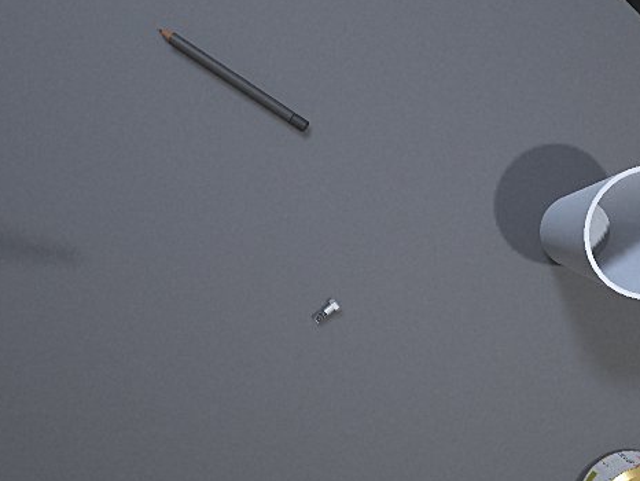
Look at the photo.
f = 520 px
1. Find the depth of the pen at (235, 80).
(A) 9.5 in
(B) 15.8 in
B
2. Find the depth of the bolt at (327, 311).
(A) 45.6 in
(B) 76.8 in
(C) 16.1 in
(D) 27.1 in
C
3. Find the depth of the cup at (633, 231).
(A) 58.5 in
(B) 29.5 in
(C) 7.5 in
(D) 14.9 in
D
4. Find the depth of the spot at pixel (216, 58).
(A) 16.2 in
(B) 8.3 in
A
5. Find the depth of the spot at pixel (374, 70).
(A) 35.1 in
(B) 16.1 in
B
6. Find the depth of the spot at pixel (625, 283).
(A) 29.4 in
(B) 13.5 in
B
